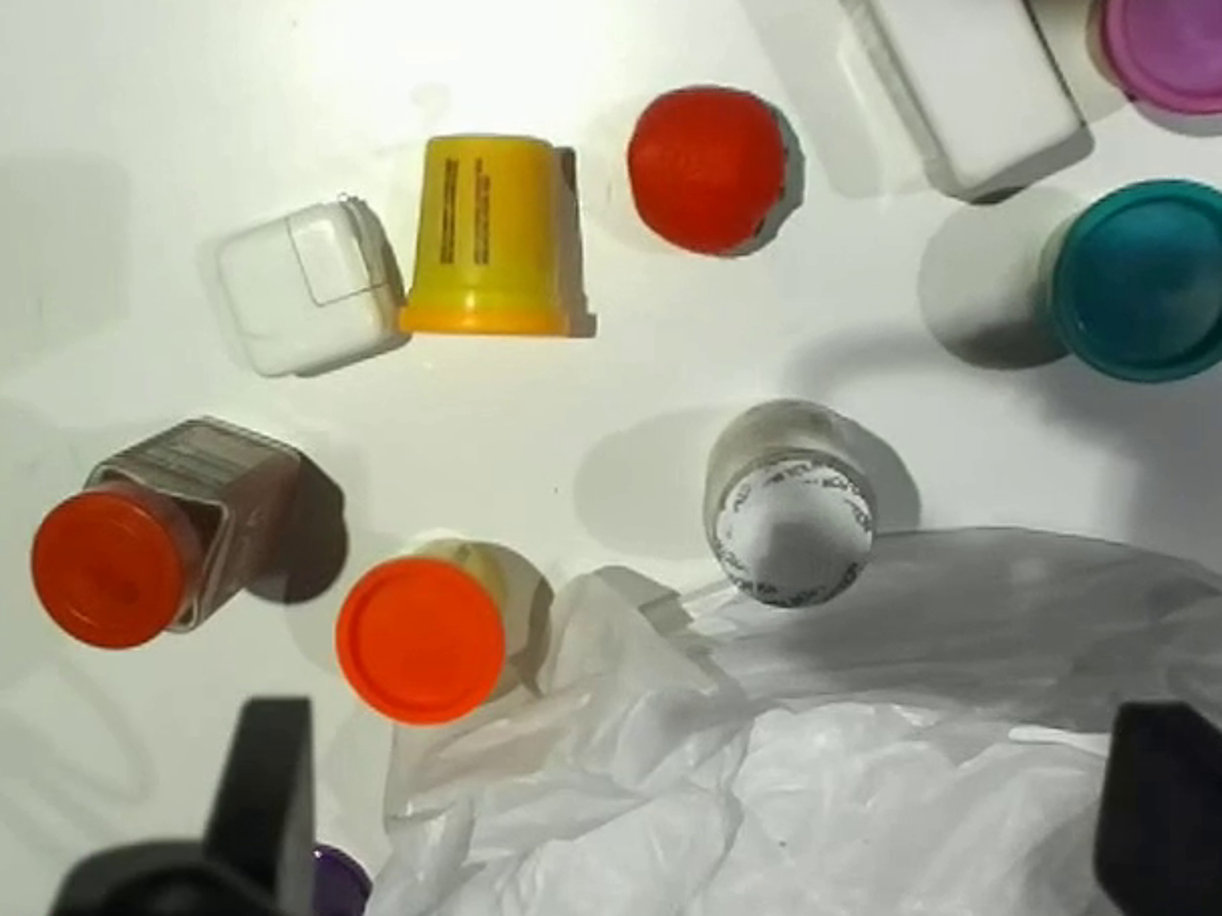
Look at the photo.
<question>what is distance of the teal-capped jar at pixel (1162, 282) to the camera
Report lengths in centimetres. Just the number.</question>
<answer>37.6</answer>
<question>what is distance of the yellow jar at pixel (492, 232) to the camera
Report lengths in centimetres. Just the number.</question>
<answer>41.7</answer>
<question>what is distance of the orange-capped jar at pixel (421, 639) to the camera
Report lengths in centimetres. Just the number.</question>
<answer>44.3</answer>
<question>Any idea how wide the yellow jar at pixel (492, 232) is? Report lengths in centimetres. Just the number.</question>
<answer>4.0</answer>
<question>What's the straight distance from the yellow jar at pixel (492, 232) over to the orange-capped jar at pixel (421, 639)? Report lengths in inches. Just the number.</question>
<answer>4.8</answer>
